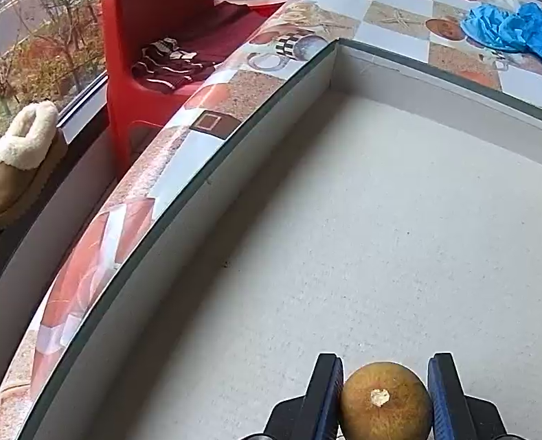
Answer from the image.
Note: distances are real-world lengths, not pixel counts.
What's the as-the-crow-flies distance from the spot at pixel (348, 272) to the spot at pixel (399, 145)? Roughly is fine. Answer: 0.09 m
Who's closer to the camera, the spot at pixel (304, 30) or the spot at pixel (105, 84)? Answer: the spot at pixel (304, 30)
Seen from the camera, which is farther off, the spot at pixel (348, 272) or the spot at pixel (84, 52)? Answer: the spot at pixel (84, 52)
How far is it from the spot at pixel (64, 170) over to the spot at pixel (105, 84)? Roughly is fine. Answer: 0.28 m
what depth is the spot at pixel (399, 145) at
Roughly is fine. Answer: 0.23 m
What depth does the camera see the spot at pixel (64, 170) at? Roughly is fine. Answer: 0.81 m
